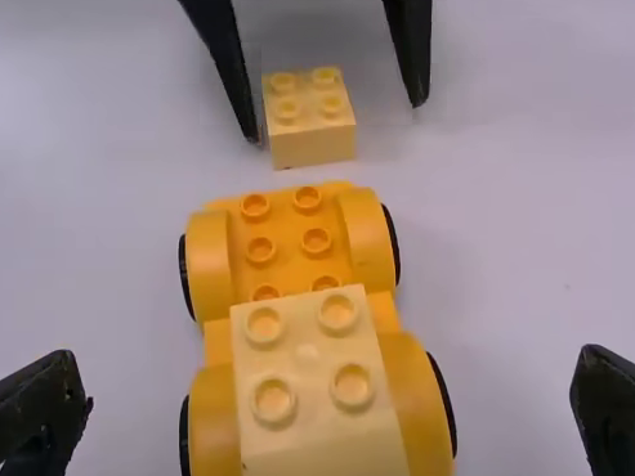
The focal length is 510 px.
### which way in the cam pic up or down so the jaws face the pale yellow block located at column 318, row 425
Down in the wrist-cam view.

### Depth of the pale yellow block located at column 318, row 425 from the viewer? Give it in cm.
About 9.8cm.

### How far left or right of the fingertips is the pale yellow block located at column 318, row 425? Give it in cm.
Just about 0.2cm to the left.

